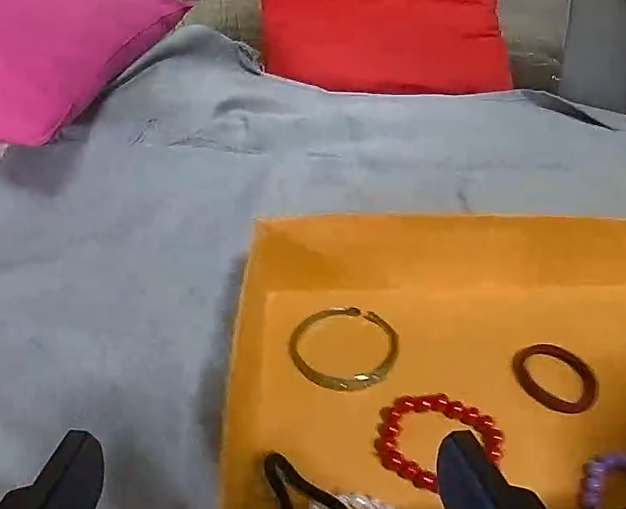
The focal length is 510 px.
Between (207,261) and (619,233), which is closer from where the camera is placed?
(619,233)

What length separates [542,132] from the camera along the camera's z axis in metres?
0.58

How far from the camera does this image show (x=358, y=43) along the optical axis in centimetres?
74.1

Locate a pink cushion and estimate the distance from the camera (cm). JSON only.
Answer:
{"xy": [1, 68], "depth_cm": 39.6}

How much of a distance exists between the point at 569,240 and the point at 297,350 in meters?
0.20

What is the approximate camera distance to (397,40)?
74.1 centimetres

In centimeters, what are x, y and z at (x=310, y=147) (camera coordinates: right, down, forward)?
(-0.2, -11.3, 53.0)

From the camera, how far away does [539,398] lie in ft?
0.88

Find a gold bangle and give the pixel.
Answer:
[344, 349]

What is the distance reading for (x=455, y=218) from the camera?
12.14 inches

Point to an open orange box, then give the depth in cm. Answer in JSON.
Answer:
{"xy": [476, 251], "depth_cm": 32.6}

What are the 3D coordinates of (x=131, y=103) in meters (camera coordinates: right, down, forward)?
(-0.203, -0.175, 0.540)

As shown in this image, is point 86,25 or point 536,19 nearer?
point 86,25

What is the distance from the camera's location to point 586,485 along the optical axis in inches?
8.70

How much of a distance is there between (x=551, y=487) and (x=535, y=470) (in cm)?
1.3

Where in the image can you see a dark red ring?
(555, 378)

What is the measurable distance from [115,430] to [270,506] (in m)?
0.11

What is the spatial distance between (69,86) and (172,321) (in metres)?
0.26

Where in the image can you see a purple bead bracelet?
[622,476]

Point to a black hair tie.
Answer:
(297,493)

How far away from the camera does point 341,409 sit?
0.27m

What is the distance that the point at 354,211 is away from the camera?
1.408 feet

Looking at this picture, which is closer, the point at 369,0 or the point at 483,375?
the point at 483,375
